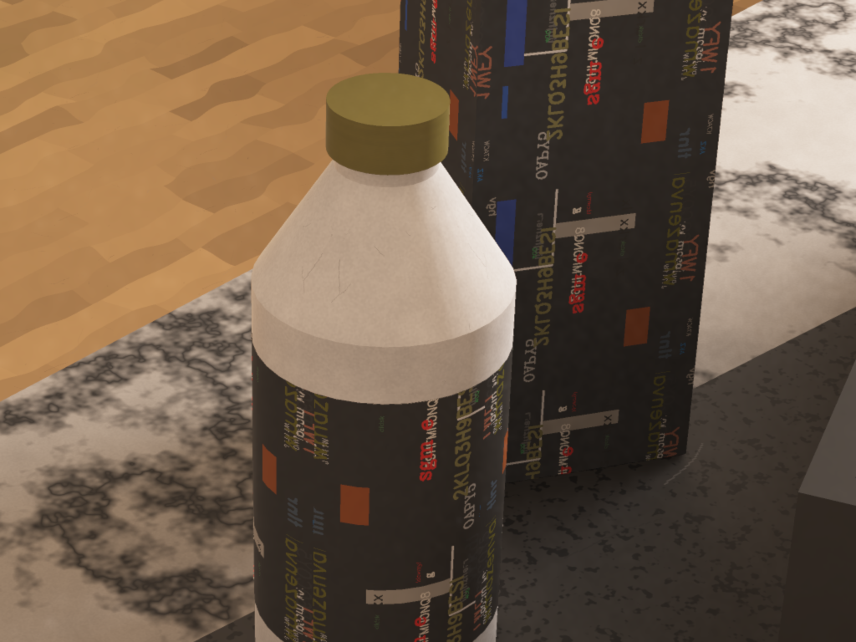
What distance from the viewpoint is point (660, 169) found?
2.201 ft

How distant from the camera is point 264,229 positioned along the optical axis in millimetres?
2507

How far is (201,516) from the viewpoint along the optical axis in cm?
69.4

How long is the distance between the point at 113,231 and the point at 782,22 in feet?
5.09

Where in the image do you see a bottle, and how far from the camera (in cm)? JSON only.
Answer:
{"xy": [380, 388], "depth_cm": 56.7}

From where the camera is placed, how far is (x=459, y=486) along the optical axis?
1.935 feet

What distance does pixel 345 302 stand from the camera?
562 mm

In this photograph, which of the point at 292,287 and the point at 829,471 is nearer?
the point at 829,471

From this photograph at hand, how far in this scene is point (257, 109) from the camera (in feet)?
9.05

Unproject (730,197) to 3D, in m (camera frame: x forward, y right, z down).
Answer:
(0.879, 0.114, -0.046)

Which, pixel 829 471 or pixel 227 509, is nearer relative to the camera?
pixel 829 471

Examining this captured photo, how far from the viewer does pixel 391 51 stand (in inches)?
114.71

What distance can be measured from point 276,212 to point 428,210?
1985 mm

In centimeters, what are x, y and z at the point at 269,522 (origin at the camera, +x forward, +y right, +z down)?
(60.6, -4.1, 5.2)

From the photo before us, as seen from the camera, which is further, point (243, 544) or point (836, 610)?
point (243, 544)

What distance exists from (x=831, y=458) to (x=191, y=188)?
210.6 cm

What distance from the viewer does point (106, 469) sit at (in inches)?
28.07

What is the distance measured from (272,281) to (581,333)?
0.14 m
